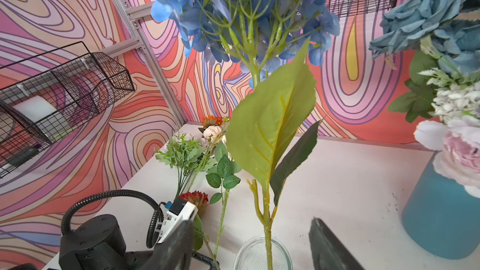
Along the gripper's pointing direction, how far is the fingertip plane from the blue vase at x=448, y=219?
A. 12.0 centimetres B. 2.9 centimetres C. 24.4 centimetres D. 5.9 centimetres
A.
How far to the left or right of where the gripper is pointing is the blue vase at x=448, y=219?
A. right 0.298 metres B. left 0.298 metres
A.
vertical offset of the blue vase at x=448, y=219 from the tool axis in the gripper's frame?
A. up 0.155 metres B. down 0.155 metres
B.
